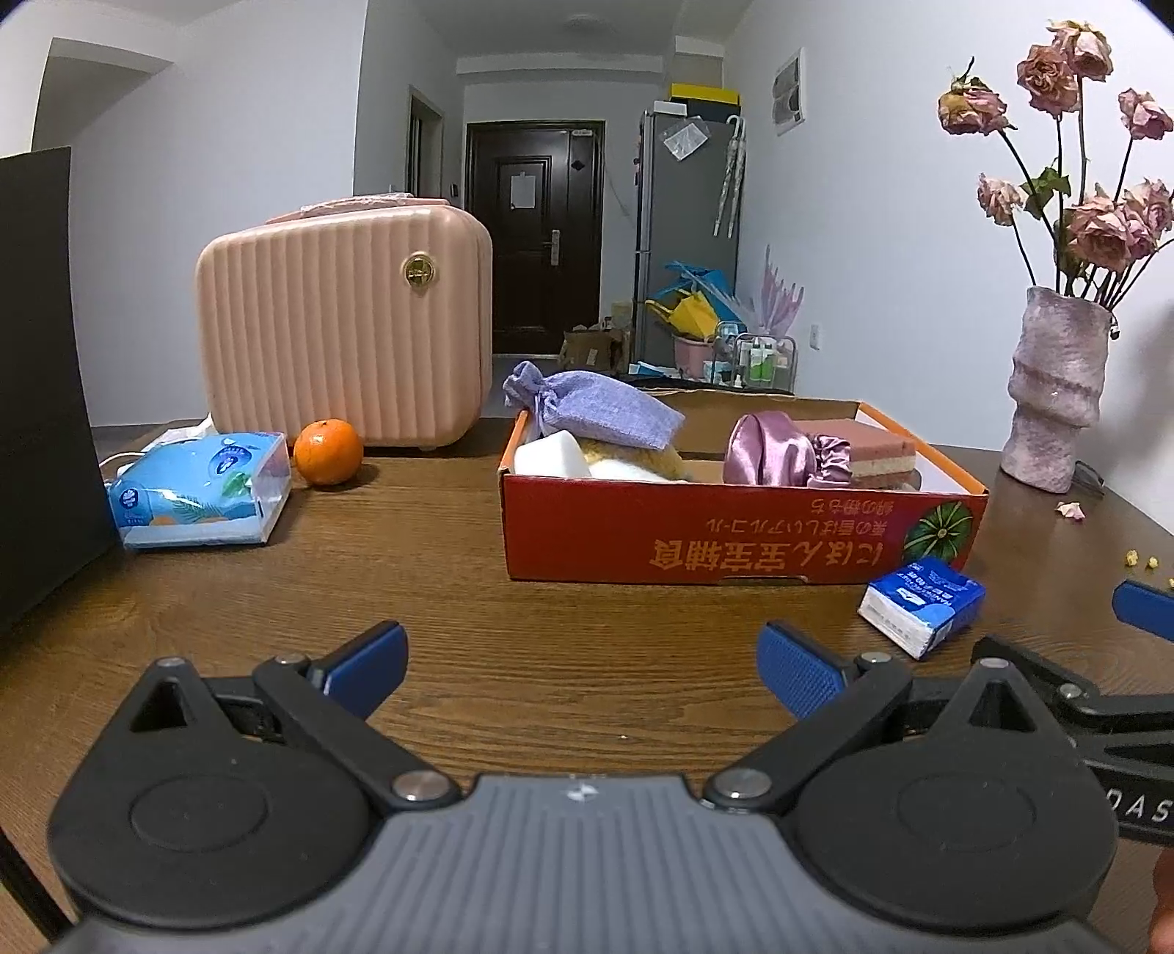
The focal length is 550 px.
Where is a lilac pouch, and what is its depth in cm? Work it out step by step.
Pixel: (593, 405)
Edges: (505, 394), (682, 422)
Apparent span = √((682 − 505)² + (422 − 394)²) = 179 px
Actual span ≈ 13.2 cm
Distance = focal length × actual span ÷ apparent span = 550 × 13.2 ÷ 179 = 40.6 cm
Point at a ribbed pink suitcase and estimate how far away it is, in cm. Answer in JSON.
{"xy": [352, 310], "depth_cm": 45.0}
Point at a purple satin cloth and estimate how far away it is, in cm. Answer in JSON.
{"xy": [768, 452], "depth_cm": 32.5}
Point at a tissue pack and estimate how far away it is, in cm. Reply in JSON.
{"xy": [221, 488], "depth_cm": 32.8}
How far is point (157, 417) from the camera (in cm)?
267.0
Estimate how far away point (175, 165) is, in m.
2.043
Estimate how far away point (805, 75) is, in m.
1.561
